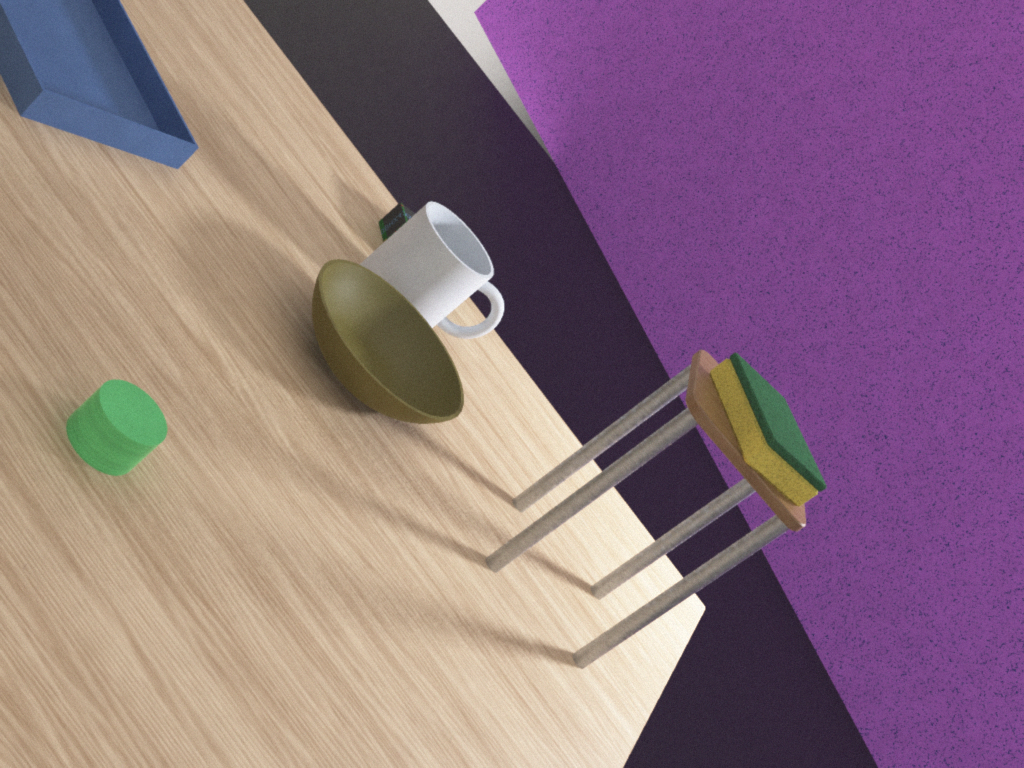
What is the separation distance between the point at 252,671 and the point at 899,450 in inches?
146.91

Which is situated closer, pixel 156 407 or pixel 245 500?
pixel 156 407

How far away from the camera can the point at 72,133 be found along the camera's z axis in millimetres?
766

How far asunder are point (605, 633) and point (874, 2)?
439.0 cm

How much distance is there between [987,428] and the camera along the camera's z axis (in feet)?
12.76

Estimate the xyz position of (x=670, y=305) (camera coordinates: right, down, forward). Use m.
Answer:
(0.621, -0.308, 4.815)

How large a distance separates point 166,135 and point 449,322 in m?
0.28

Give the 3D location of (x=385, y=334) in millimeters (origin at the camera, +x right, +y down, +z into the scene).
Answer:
(-94, -37, 909)

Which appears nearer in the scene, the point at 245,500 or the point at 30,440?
the point at 30,440

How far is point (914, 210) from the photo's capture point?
4.30 meters

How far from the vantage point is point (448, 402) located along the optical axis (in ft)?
2.89

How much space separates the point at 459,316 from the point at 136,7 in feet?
1.19

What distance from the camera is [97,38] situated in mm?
868

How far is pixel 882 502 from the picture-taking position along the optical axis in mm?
4020

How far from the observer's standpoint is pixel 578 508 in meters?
0.81

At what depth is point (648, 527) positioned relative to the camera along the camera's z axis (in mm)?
3497

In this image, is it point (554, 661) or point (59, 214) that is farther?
point (554, 661)
